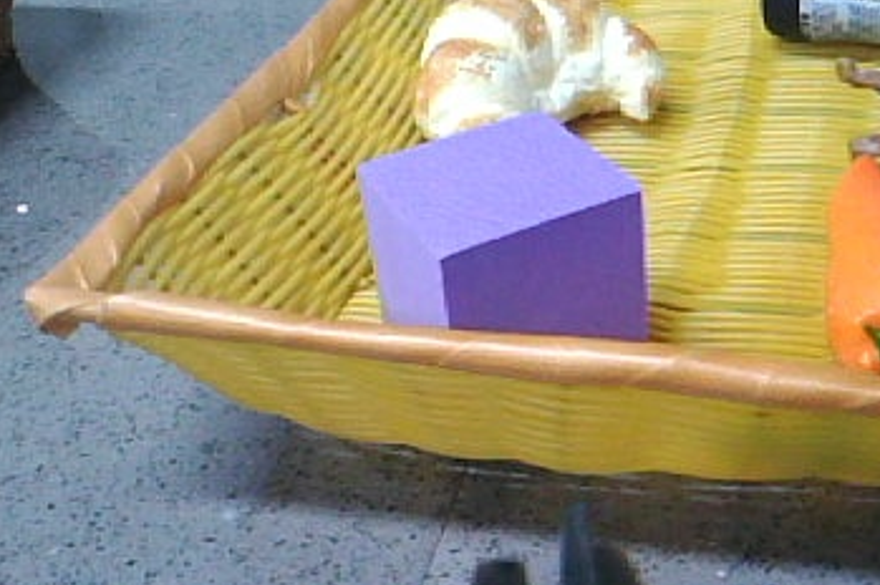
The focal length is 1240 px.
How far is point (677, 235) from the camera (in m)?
0.427
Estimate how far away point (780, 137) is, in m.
0.479
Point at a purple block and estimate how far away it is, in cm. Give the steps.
Pixel: (508, 228)
Edge pixels: (369, 226), (644, 226)
Span in the image = 644 - 369 = 275 px
True span ≈ 7.6 cm
Distance from the camera = focal length × true span / span in the image = 1240 × 7.6 / 275 = 34.3 cm
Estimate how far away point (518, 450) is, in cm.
32.2
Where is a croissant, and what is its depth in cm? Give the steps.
Pixel: (508, 51)
Edge pixels: (422, 65), (653, 46)
Span in the image = √((653 - 422)² + (65 - 46)²) = 232 px
True span ≈ 9.1 cm
Distance from the camera = focal length × true span / span in the image = 1240 × 9.1 / 232 = 48.6 cm
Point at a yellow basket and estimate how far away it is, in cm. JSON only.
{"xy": [228, 263], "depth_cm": 36.8}
